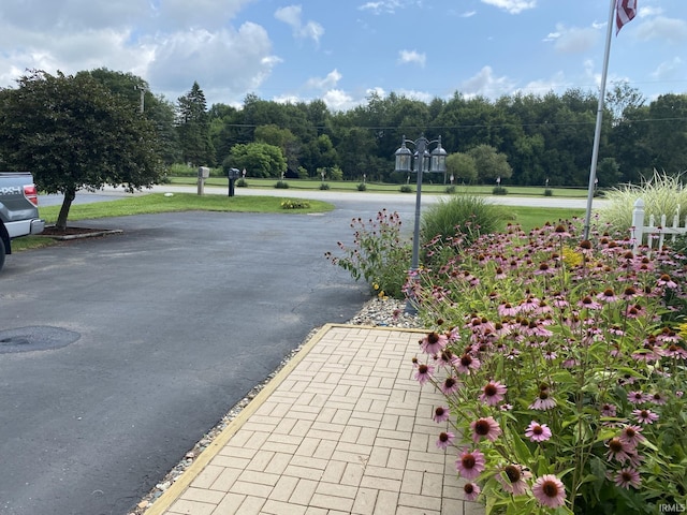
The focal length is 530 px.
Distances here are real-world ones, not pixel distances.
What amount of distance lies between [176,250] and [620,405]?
10.2 m

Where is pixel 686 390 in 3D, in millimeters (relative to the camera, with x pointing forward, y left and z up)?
(2320, -1495, -578)

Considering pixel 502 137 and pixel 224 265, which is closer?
pixel 224 265

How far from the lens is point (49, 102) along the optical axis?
12242 millimetres

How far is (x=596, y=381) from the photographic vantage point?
2312 mm

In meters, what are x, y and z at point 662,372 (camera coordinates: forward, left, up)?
(2.49, -1.50, -0.54)

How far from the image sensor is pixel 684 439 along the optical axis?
2.07 m

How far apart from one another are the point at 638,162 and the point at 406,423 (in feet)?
249

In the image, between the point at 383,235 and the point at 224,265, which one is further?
the point at 224,265

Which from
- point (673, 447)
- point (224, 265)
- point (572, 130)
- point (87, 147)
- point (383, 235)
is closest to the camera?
point (673, 447)

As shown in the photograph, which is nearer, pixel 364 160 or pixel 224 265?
pixel 224 265

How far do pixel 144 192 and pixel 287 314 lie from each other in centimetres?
2722

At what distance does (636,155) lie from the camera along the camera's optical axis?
2677 inches

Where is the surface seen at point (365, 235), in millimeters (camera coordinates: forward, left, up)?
(7855, -325, 325)

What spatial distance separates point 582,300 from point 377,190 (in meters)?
42.5

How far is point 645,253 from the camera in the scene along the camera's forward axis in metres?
4.78

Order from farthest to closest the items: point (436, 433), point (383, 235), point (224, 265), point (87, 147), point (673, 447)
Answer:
point (87, 147)
point (224, 265)
point (383, 235)
point (436, 433)
point (673, 447)

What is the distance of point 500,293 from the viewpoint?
3.70m

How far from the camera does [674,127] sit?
66312 millimetres

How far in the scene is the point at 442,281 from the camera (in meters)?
6.44

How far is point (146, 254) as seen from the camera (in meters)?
10.6

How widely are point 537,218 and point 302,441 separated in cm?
1767

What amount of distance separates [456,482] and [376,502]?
1.54ft
